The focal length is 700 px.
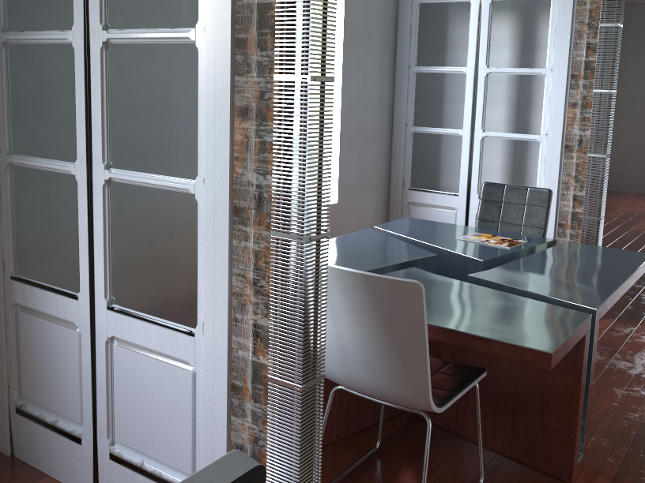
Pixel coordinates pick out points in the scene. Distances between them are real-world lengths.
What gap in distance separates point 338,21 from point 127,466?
3.07 metres

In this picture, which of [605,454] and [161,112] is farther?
[605,454]

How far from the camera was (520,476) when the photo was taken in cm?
276

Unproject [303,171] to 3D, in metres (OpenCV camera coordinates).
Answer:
(-0.05, -0.17, 1.72)

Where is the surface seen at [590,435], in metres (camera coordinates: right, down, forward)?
(1.17, 0.84, 3.08)

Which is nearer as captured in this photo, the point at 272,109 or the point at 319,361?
the point at 272,109

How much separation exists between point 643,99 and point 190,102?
9.67 meters

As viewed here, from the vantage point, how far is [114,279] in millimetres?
2314

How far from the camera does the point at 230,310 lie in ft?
6.58

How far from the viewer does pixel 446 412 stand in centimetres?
308

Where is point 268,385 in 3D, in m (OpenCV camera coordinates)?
(-0.15, 0.39, 1.94)

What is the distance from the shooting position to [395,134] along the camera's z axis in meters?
5.10

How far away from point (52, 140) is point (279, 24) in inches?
42.1

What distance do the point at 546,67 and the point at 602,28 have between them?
41 centimetres

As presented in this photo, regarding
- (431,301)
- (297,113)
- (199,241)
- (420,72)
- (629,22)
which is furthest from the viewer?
(629,22)

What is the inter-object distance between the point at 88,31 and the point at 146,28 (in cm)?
25

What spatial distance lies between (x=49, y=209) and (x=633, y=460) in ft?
8.10

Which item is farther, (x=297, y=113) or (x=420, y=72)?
(x=420, y=72)

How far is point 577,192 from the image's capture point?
4422 millimetres

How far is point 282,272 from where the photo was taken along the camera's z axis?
1.83 m

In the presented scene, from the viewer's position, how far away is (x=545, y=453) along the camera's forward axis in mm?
2765

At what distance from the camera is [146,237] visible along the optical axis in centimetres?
219

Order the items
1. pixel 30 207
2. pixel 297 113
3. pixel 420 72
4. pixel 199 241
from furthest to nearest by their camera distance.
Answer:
pixel 420 72 → pixel 30 207 → pixel 199 241 → pixel 297 113
